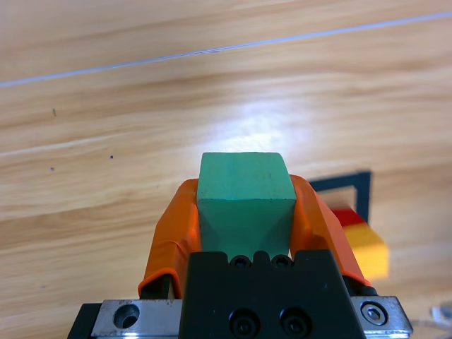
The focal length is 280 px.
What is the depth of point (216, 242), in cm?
12.7
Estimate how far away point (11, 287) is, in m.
0.35
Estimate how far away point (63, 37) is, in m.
0.26
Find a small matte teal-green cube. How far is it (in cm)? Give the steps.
Position in the image: (247, 197)
Opposite edges: (198, 206), (294, 206)
Size in pixels = 294 - 198 = 96 px
Physical size: about 4.0 cm
Depth = focal length * physical size / size in pixels = 280 * 4.0 / 96 = 11.7 cm
